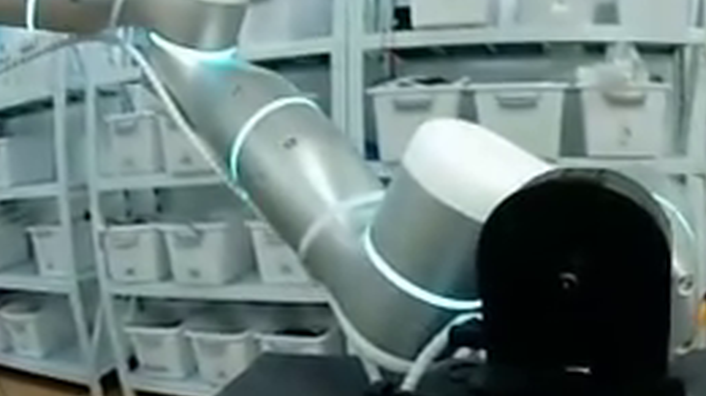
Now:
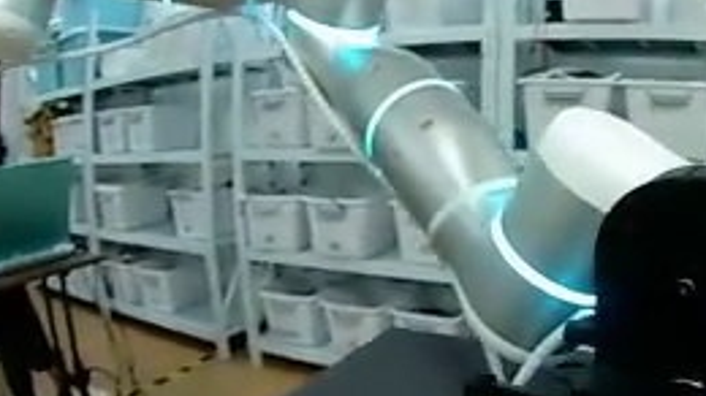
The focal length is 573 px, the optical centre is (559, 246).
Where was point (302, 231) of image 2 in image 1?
[162, 260]
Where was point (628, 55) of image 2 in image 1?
[476, 59]
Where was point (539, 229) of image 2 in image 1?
[409, 240]
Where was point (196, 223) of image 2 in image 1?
[58, 260]
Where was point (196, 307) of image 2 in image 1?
[65, 349]
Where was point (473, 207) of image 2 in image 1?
[343, 223]
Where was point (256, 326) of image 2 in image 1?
[126, 364]
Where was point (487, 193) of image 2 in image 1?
[354, 208]
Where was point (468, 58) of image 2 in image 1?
[318, 70]
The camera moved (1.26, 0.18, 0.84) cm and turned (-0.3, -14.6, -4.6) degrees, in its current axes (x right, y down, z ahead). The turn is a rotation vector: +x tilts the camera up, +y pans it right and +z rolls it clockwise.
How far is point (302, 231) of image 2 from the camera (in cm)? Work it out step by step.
Same point in image 1: (162, 260)
Lens distortion: too large to triangulate
Depth by eye ~ 199.7 cm
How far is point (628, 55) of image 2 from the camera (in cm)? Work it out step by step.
Same point in image 1: (476, 59)
Lens distortion: too large to triangulate
Depth by eye ~ 194.3 cm
